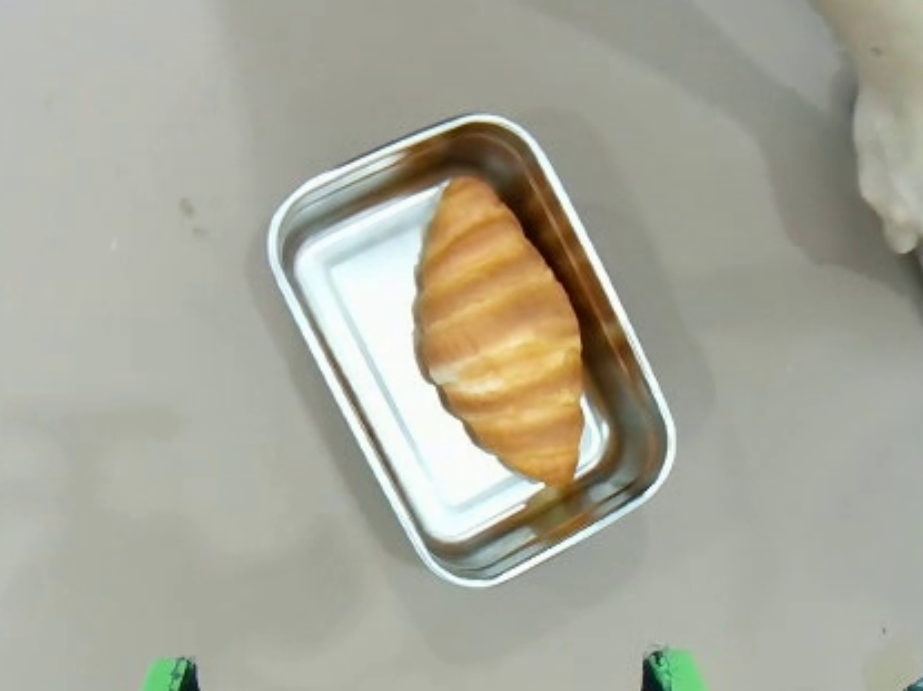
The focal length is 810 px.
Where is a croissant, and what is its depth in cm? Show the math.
Position in the image: (497, 325)
Edges: (488, 185), (505, 465)
Apparent size = sqrt((505 - 488)**2 + (465 - 185)**2) = 281 px
Actual size ~ 12.6 cm
Distance = focal length * actual size / apparent size = 810 * 12.6 / 281 = 36.3 cm
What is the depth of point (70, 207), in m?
0.350
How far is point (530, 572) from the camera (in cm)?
39.2
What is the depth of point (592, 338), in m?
0.354
